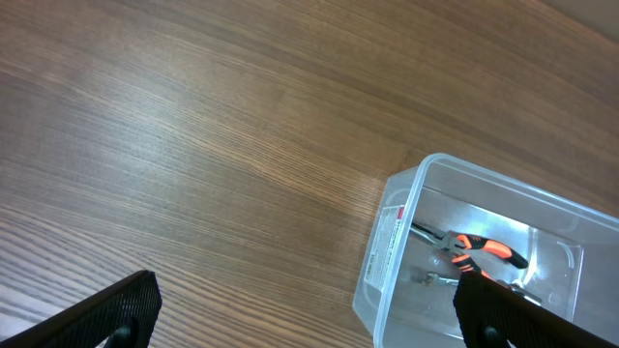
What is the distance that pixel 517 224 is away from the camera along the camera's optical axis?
15.70 inches

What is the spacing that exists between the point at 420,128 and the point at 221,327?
32.0 cm

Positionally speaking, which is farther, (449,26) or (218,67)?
(449,26)

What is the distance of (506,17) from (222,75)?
0.392 meters

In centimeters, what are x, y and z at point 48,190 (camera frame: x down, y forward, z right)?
(1.5, 30.7, -25.8)

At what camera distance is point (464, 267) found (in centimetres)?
37.5

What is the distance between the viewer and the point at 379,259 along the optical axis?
0.984 ft

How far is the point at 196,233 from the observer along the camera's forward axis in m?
0.328

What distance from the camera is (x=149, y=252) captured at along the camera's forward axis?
0.318 m

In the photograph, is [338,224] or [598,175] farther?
[598,175]

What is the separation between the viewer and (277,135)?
1.164 ft

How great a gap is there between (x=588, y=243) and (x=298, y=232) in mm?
378

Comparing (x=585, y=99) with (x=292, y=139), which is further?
(x=585, y=99)

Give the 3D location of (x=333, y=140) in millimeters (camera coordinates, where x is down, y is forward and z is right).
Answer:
(-40, 366, 26)

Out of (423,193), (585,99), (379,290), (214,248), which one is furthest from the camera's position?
(585,99)

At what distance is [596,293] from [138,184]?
1.903 feet

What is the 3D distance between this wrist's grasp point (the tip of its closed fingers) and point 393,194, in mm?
253

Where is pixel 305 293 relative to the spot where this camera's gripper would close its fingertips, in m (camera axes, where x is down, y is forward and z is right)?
(0.095, 0.247, -0.005)

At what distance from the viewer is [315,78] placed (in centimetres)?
37.0

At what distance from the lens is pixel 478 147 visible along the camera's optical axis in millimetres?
400

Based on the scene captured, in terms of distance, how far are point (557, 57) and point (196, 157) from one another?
504mm

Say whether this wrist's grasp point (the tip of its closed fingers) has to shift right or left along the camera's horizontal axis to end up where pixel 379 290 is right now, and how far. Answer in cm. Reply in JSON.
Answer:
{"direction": "right", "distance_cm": 6.1}

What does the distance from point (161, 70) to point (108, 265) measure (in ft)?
0.688

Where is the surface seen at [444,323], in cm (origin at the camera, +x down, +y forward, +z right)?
(17.5, 36.8, 15.8)

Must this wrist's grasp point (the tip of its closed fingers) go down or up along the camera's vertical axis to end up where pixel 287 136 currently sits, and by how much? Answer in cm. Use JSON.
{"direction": "up", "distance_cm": 7.7}

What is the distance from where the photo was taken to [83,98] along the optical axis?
1.055 feet

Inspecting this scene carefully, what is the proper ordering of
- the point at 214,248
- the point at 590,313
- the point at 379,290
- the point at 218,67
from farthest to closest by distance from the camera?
the point at 590,313, the point at 218,67, the point at 214,248, the point at 379,290
